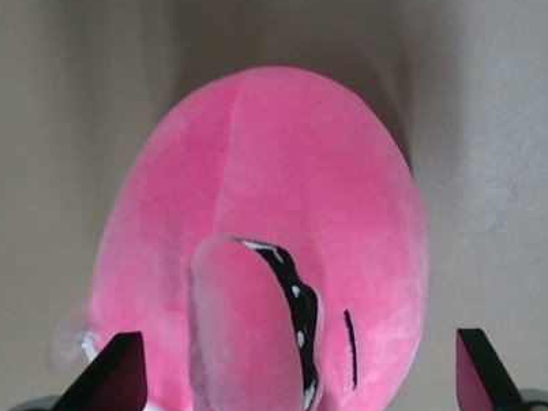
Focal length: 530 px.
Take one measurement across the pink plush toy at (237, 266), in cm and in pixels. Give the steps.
Physical span ~ 13.4 cm
Edge pixels: (103, 240), (425, 304)
Apparent span = sqrt((425 - 103)**2 + (304 - 240)**2) = 328 px
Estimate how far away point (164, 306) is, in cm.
17.9
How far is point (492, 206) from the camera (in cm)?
29.5
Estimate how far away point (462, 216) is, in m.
0.298
